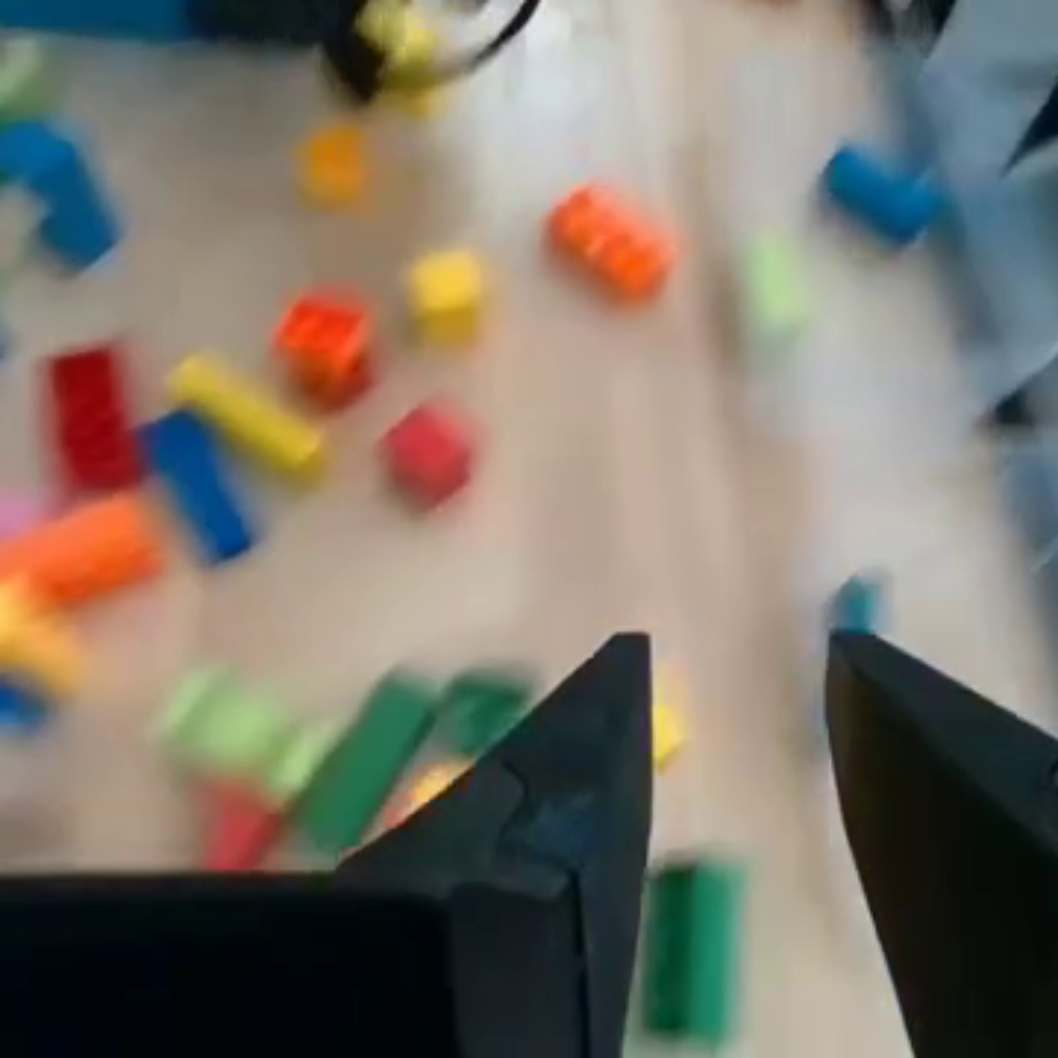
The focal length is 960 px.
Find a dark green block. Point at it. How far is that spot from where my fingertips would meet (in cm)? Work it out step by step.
Where the fingertips would meet: at (737, 694), depth: about 10.9 cm
Dark green block: at (342, 797), depth: about 36.1 cm
Forward = object depth - fingertip depth = 36.1 - 10.9 = 25.2 cm
Right of the fingertips: about -12.5 cm
Down from the fingertips: about 8.2 cm
Straight-line distance = sqrt(forward^2 + right^2 + down^2) = sqrt(25.2^2 + (-12.5)^2 + 8.2^2) = 29.3 cm
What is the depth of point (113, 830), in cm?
35.9
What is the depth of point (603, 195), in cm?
51.4
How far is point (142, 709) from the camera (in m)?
0.381
